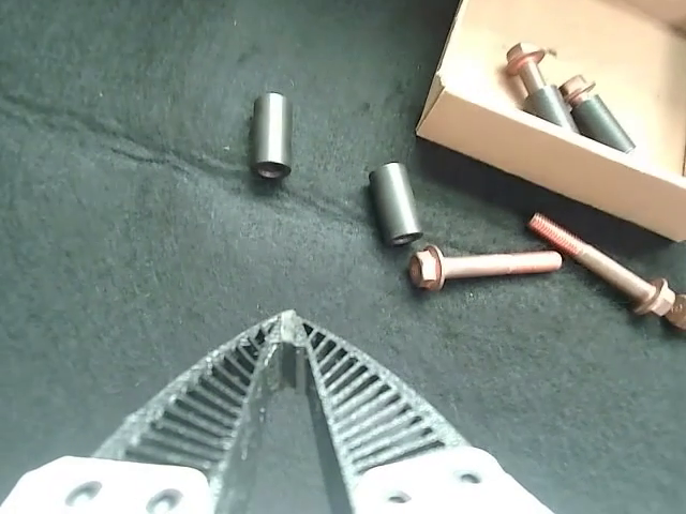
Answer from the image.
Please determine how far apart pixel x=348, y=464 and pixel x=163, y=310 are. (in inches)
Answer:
Around 5.0 in
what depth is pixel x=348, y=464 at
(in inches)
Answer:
Around 3.2 in
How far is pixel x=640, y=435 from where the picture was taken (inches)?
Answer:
Around 8.1 in
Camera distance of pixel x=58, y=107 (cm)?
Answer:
Around 20.4 cm
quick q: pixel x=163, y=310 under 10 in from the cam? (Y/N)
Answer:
Y
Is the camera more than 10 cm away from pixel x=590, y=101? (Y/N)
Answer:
Y
